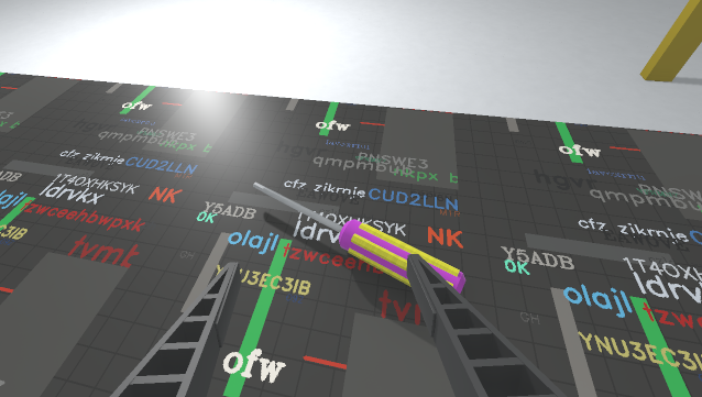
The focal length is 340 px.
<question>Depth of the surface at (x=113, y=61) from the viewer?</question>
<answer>Maybe 199.3cm.</answer>
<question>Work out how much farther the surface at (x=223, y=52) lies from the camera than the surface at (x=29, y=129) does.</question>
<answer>Roughly 176.2cm.</answer>
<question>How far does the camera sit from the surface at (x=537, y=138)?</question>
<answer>About 31.9cm.</answer>
